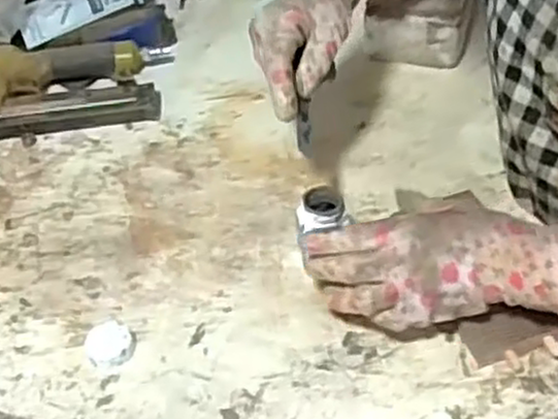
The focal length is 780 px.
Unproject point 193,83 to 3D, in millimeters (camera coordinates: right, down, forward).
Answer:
(-95, -140, 862)

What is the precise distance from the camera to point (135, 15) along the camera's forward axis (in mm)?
896

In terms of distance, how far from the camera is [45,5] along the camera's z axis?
0.906m

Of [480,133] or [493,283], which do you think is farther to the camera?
[480,133]

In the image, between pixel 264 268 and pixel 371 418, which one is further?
pixel 264 268

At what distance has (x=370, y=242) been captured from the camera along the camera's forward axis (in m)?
0.555

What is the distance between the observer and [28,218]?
72.1 centimetres

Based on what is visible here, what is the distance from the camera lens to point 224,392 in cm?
57.3

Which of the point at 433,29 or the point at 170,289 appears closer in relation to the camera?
the point at 170,289

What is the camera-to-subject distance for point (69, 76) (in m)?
0.865

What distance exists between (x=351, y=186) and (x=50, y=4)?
0.443m

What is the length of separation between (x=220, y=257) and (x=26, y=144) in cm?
27.0

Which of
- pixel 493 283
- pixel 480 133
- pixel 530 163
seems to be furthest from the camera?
pixel 480 133

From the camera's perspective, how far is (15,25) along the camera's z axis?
87.1 cm

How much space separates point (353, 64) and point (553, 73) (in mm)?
376

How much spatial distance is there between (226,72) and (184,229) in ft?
0.803

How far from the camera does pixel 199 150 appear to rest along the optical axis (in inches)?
30.47

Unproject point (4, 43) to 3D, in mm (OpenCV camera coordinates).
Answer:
(-305, -184, 860)

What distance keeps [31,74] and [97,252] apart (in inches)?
10.50

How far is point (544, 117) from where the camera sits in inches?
23.51

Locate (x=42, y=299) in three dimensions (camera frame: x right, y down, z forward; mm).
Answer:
(-196, 75, 651)

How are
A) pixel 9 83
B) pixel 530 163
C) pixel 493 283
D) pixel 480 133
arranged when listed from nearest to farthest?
pixel 493 283, pixel 530 163, pixel 480 133, pixel 9 83

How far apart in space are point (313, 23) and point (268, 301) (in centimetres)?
22.2
